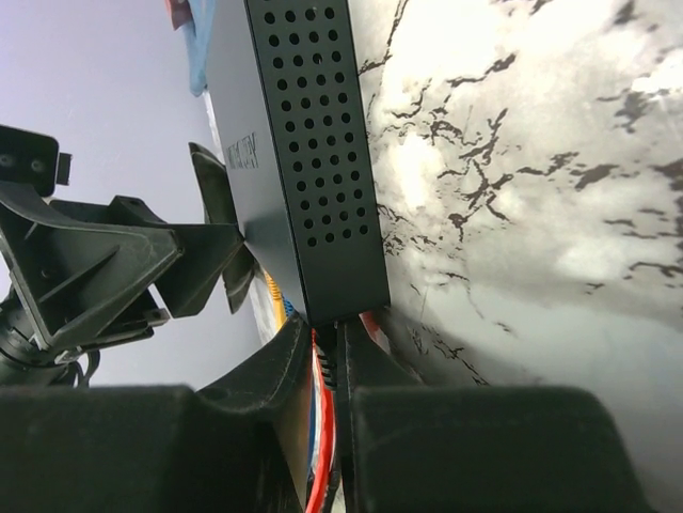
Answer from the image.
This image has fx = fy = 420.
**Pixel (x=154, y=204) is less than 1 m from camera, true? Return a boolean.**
True

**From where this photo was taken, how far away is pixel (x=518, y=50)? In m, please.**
0.058 m

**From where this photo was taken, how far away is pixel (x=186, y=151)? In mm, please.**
670 mm

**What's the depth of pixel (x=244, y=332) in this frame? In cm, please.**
75.8 cm

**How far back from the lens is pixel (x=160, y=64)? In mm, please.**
635 mm

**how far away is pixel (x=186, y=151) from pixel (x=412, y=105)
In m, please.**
0.657 m

